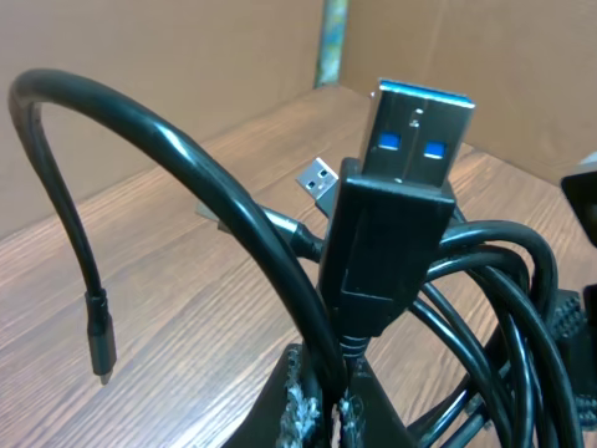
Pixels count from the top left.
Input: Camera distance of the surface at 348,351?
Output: 0.095 metres, roughly.
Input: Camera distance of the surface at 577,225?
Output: 0.660 metres, roughly.
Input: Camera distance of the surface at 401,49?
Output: 0.818 metres, roughly.
